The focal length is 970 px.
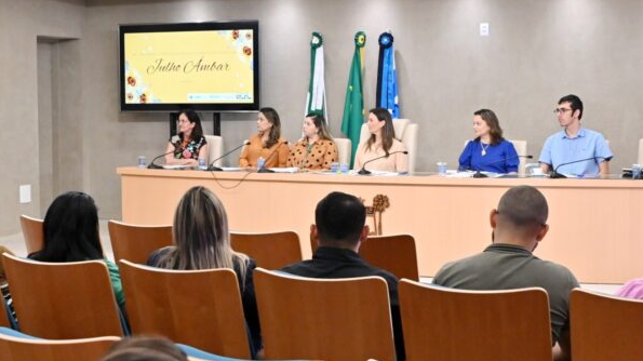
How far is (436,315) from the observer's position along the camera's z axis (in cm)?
285

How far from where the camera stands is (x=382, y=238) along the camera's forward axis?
4.30 metres

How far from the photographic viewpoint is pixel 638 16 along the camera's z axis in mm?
9206

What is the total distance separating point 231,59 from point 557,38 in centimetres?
345

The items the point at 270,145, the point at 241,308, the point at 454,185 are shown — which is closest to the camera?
the point at 241,308

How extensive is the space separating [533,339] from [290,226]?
516 centimetres

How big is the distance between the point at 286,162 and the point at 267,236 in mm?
4470

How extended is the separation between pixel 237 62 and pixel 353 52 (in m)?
1.30

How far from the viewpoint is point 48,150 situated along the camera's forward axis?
1177 cm

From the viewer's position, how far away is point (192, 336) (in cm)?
332

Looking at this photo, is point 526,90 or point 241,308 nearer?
point 241,308

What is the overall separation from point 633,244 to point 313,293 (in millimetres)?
4548

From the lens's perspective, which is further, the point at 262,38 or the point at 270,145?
the point at 262,38

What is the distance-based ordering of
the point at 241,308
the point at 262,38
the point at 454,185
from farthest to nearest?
the point at 262,38 → the point at 454,185 → the point at 241,308

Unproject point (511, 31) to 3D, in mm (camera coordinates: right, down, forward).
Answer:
(1890, -1476, 9664)

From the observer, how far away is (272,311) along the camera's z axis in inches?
122

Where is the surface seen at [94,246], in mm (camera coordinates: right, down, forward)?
(-900, 264, 3868)

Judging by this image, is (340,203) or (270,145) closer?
(340,203)

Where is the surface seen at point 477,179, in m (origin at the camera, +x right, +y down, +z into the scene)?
(1.16, 0.00, 7.22)

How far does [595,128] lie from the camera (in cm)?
944

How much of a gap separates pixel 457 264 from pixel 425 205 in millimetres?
4112

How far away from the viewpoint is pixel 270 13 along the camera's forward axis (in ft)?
34.8

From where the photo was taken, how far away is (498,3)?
31.8 feet
